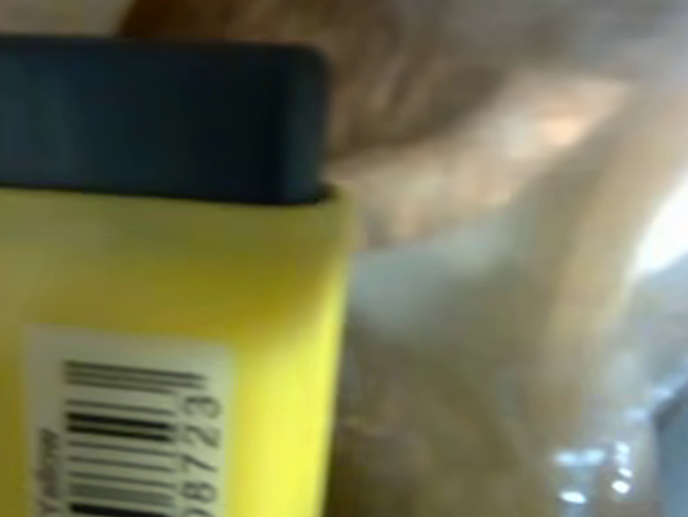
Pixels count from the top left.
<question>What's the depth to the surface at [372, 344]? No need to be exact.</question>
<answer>9 centimetres</answer>
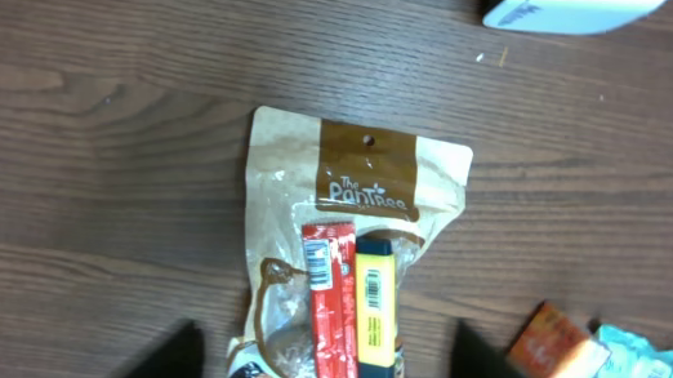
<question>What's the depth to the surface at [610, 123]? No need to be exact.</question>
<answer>31 centimetres</answer>
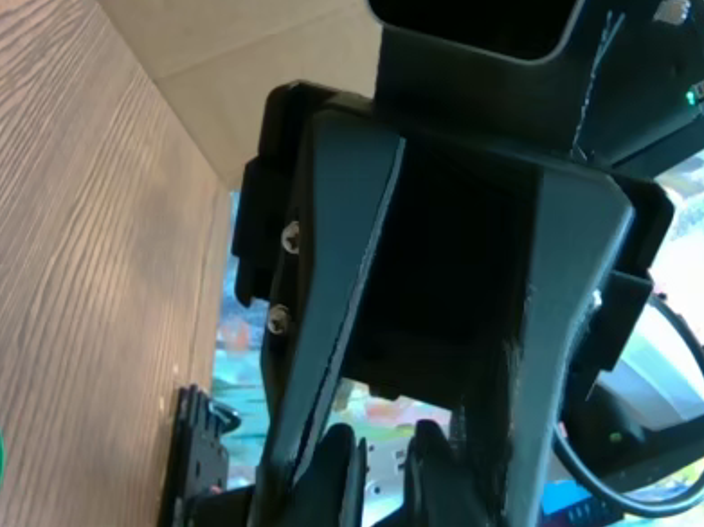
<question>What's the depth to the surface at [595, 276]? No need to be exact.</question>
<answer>10 centimetres</answer>
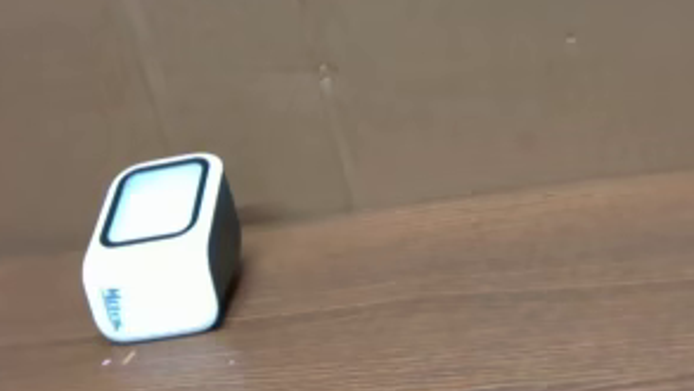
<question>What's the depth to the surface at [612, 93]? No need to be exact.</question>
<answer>57 centimetres</answer>
